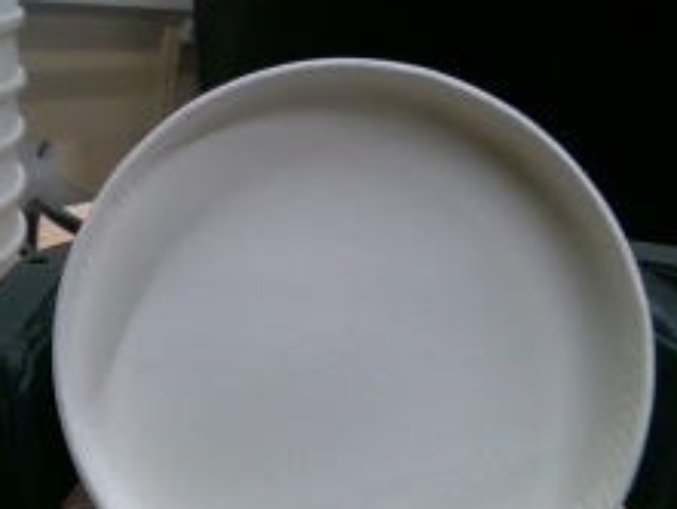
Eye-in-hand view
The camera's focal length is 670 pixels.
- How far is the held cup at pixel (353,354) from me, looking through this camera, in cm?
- approximately 8.3 centimetres
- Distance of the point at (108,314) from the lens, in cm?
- approximately 7.9 centimetres
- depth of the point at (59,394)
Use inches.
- approximately 2.8 inches
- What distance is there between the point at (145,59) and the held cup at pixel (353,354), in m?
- approximately 1.911 metres
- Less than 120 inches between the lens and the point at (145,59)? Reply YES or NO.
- YES
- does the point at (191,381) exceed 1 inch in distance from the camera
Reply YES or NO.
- YES
